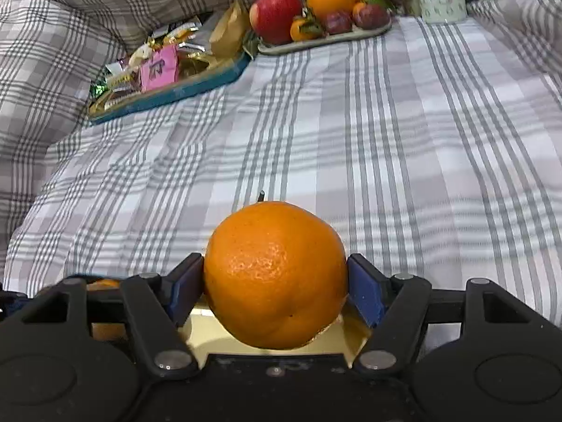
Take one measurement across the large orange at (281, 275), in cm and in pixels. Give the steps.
True size ≈ 5.3 cm
Endpoints: (204, 275), (346, 275)
Apparent size = 346 - 204 = 142 px
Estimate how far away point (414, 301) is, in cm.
8.0
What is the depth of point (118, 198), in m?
0.374
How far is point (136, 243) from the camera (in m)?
0.311
